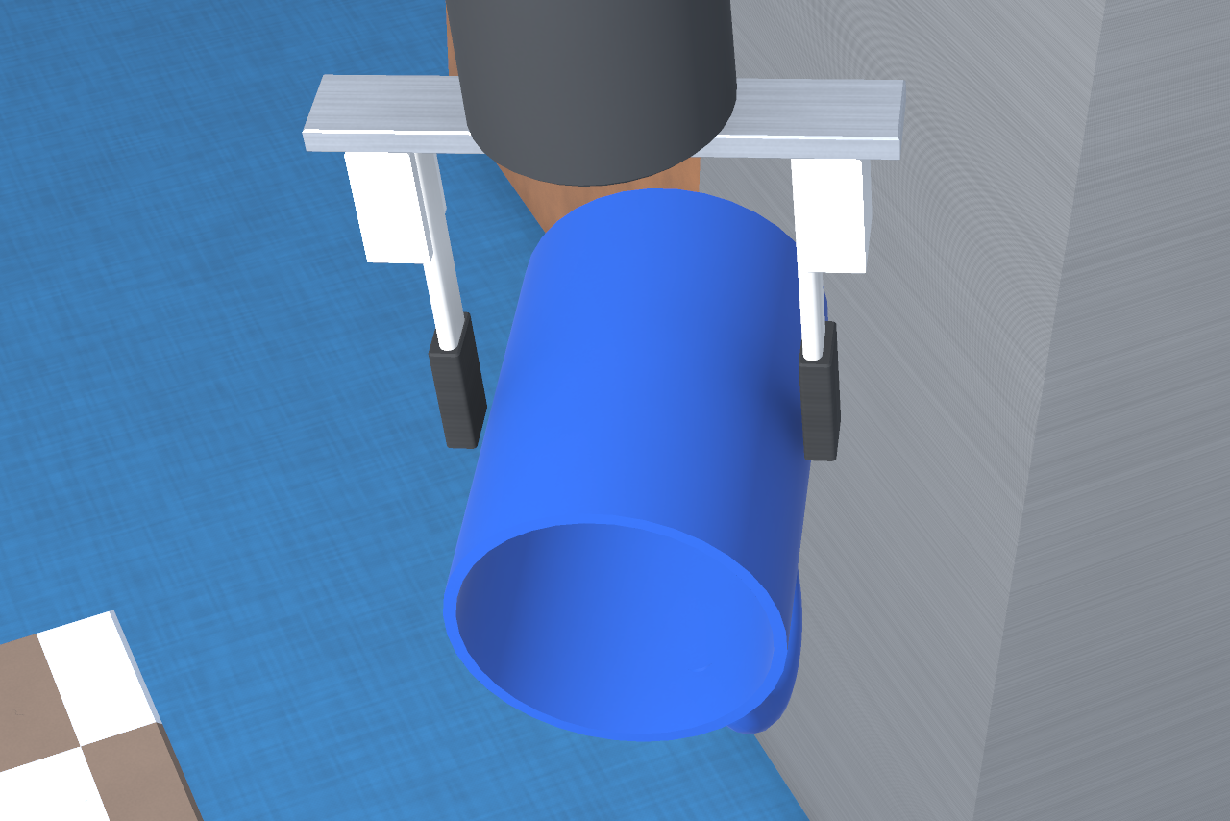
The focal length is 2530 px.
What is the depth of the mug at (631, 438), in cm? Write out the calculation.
True span: about 13.3 cm
Endpoints: (616, 739), (644, 190)
Apparent span = sqrt((644 - 616)^2 + (739 - 190)^2) = 550 px
Depth = focal length * true span / apparent span = 2530 * 13.3 / 550 = 61.2 cm
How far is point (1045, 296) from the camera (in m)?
1.232
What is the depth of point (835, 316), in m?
1.468
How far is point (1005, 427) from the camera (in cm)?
130.9
